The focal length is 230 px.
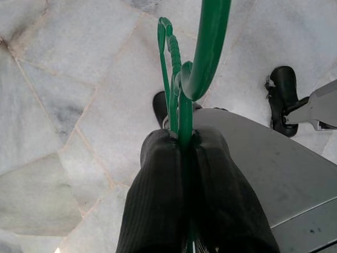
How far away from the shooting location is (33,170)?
26.17 inches

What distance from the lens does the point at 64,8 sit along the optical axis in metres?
0.575

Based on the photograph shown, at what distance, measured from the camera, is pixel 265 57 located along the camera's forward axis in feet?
1.990

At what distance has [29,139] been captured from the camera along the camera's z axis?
0.646 meters

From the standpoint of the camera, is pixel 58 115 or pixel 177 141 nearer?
pixel 177 141

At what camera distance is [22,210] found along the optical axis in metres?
0.692

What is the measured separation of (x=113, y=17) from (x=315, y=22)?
0.526 metres

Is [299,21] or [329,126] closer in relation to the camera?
[329,126]

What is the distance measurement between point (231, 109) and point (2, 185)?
71.1 centimetres

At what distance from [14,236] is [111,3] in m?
0.753

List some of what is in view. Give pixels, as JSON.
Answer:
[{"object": "green plastic hanger", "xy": [202, 56]}]

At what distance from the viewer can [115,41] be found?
0.592 meters

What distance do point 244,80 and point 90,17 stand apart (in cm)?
44.2

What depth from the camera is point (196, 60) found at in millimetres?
61

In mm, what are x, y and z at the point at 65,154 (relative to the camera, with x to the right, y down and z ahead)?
(-298, 79, 655)

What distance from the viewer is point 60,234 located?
2.375 ft

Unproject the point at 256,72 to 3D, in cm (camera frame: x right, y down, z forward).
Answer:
(23.9, -14.8, 61.5)

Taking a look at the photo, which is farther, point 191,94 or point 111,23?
point 111,23
